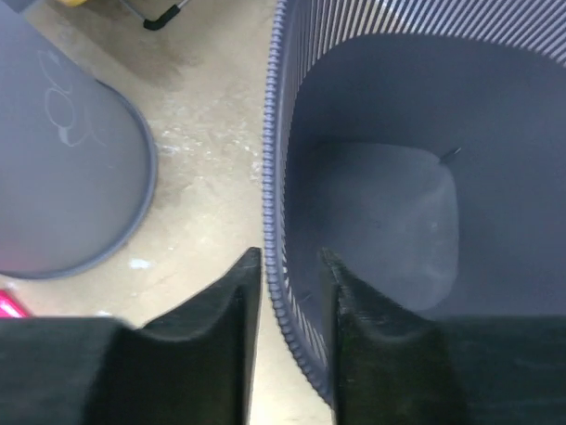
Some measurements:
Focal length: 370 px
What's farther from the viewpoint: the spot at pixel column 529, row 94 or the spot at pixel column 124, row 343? the spot at pixel column 529, row 94
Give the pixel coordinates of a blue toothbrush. not found
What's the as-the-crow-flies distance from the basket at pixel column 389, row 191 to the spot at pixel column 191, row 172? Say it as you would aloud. twenty-four centimetres
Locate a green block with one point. not in the image
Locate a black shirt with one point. no black shirt in view
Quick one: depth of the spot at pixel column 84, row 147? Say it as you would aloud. thirty centimetres
